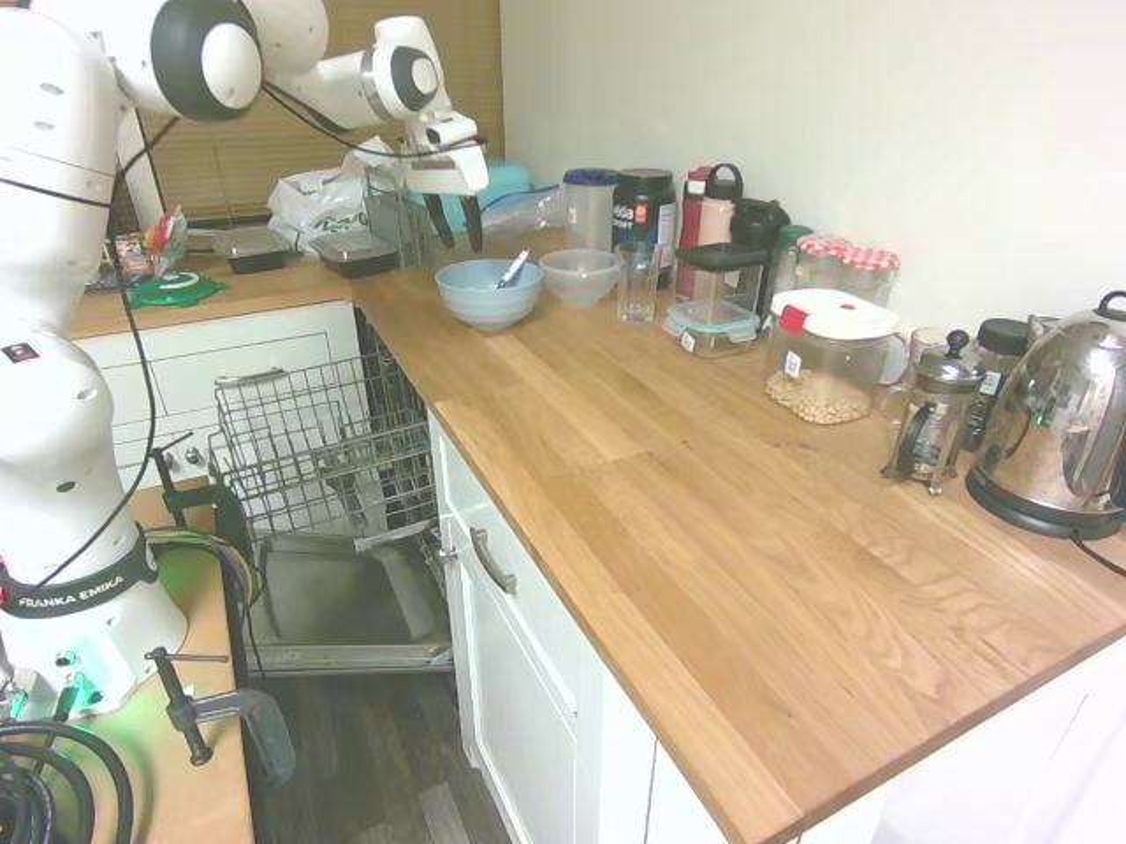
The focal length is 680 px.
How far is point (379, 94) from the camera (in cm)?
94.1
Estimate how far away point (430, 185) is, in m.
1.135
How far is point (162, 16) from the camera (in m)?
0.571
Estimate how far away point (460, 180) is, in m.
1.064
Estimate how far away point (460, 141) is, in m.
1.039
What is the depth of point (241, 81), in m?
0.620
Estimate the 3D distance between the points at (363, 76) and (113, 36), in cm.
39.5
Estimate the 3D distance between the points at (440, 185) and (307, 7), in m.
0.393
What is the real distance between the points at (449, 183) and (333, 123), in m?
0.188
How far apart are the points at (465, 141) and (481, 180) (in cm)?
6.0
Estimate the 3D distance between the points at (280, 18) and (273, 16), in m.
0.009
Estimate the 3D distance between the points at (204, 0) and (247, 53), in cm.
4.8
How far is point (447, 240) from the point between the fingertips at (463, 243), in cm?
4.0
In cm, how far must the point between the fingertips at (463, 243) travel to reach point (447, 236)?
4.1
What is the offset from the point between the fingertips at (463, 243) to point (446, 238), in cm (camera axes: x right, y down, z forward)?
-3.4, -1.4, 1.9
